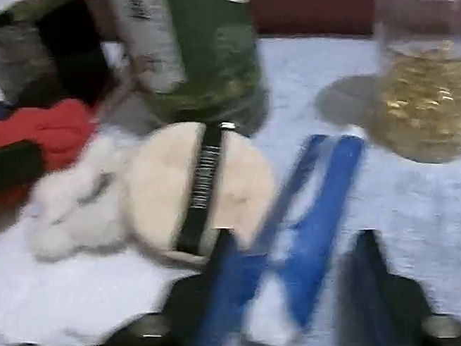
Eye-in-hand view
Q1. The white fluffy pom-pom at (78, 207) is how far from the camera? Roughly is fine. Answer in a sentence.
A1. Along the camera's viewing axis, the white fluffy pom-pom at (78, 207) is 15 centimeters out.

